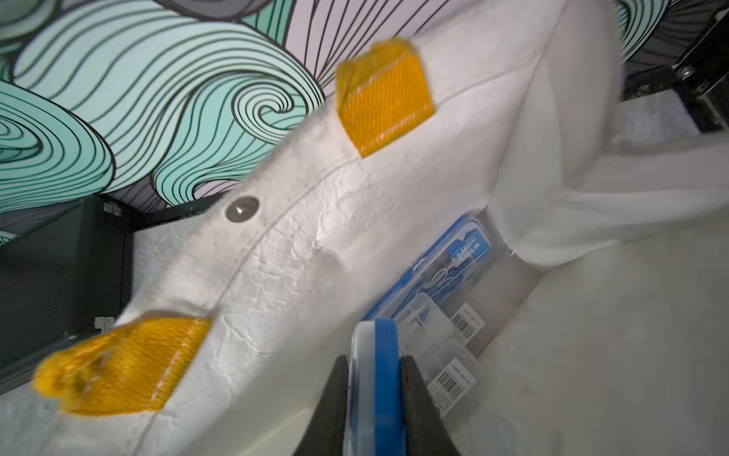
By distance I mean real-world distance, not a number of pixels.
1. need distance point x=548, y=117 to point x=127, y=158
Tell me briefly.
Straight line: 18.2 in.
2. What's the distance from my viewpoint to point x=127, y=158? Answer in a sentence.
The camera is 13.4 in from point x=127, y=158.
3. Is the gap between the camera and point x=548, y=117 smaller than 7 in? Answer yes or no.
yes
